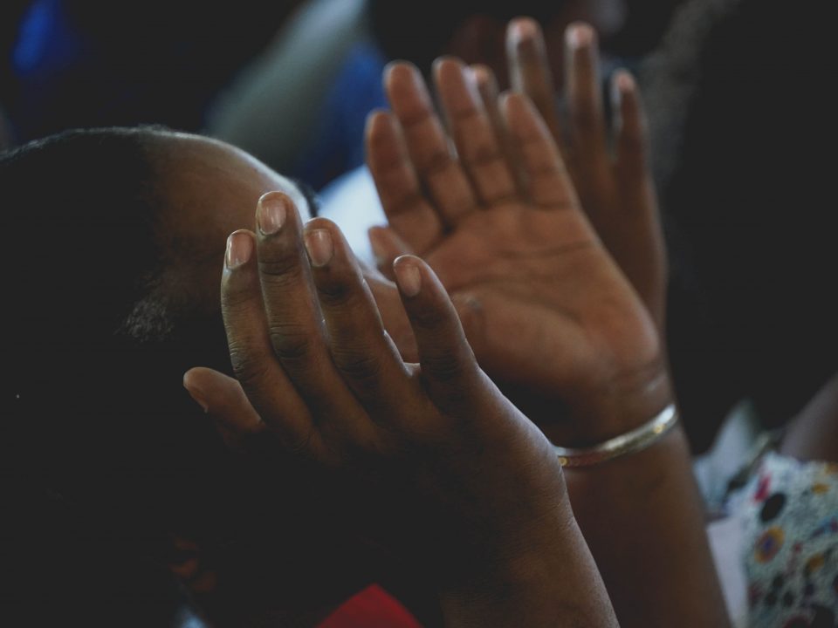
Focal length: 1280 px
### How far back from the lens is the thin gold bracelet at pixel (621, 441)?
~61.5 centimetres

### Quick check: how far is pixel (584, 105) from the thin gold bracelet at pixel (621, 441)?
~18.2 centimetres

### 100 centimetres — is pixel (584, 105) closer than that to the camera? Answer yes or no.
Yes

